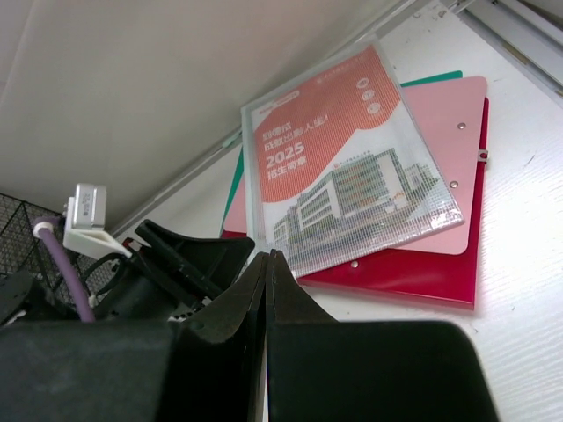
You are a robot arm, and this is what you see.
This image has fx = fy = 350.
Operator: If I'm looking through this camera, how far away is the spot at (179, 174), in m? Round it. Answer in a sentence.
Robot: In this image, the depth of the spot at (179, 174) is roughly 0.66 m.
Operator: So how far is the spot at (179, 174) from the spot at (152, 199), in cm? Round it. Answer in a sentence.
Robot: Taking depth into account, the spot at (179, 174) and the spot at (152, 199) are 8 cm apart.
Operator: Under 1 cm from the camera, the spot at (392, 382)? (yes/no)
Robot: No
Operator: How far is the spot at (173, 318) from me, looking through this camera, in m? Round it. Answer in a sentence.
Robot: The estimated depth of the spot at (173, 318) from the camera is 0.31 m.
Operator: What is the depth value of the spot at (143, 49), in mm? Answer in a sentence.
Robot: Looking through the camera, the spot at (143, 49) is about 447 mm away.
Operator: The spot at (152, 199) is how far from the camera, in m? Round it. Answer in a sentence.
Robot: The spot at (152, 199) has a depth from the camera of 0.67 m.
